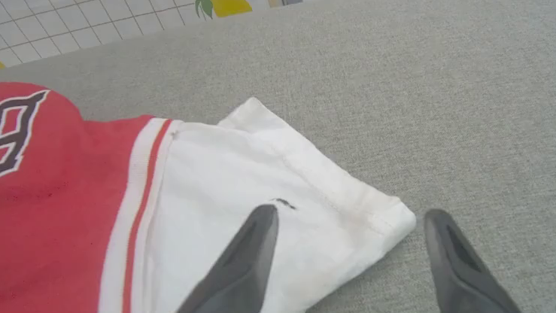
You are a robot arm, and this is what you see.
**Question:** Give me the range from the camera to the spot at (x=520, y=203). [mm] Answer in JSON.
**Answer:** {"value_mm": 147}

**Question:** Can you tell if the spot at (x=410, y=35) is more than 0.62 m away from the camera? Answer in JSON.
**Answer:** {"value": false}

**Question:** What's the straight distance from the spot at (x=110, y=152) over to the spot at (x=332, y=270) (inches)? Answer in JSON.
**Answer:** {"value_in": 5.1}

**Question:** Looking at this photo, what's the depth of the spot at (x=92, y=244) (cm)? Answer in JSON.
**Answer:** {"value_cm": 17.2}

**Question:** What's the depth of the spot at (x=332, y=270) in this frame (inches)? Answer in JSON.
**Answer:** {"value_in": 5.3}

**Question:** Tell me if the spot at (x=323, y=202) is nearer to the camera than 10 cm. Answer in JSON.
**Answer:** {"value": false}

